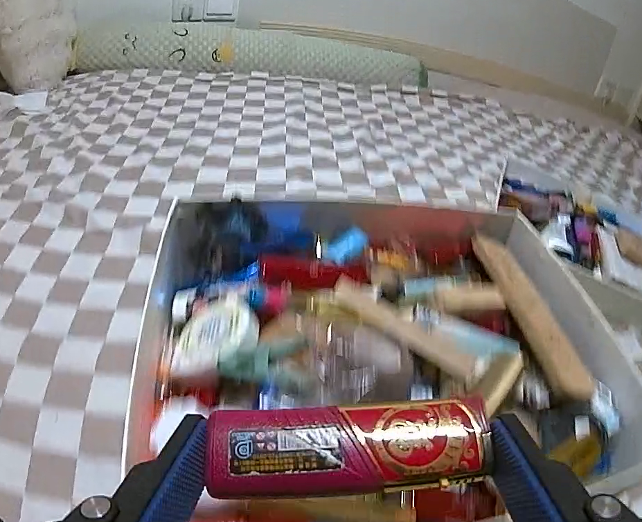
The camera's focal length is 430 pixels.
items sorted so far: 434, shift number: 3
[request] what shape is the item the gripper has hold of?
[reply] a long cylinder
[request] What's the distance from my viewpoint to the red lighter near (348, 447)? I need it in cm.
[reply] 9.8 cm
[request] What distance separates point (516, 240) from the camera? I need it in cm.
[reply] 36.3 cm
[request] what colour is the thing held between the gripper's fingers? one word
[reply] red
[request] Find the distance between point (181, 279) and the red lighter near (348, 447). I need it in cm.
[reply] 22.7 cm
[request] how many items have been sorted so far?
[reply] 434 items
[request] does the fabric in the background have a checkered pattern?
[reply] yes, it does
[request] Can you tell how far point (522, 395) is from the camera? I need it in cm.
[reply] 23.5 cm
